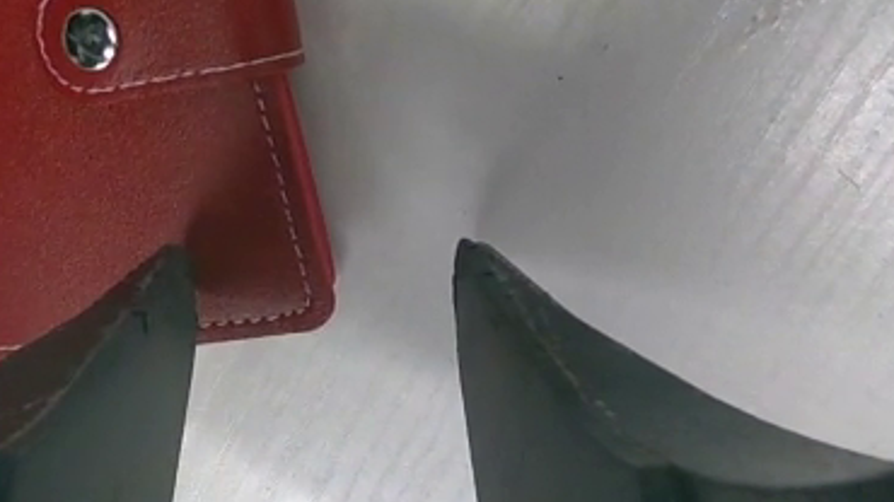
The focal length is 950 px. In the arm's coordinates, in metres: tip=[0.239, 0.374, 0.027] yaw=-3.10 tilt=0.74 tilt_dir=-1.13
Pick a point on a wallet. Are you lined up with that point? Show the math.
Wallet: pixel (80, 1)
Where the gripper would land if lowered vertically: (325, 263)
Error right in the picture ≈ -0.037 m
Error up in the picture ≈ 0.041 m
Picture right, in the arm's axes = (cos(yaw), sin(yaw)) = (cos(-3.10), sin(-3.10)) = (-0.999, -0.042)
Picture up, in the arm's axes = (-sin(yaw), cos(yaw)) = (0.042, -0.999)
Move = error right × picture right + error up × picture up = -0.037 × (-0.999, -0.042) + 0.041 × (0.042, -0.999) = (0.039, -0.039) m
Goal = tip + move = (0.239, 0.374) + (0.039, -0.039) = (0.278, 0.335) m
Length of the move = √(0.039² + (-0.039)²) = 0.055 m
Lined up (within 0.02 m)? 0.055 ≥ 0.02, so no
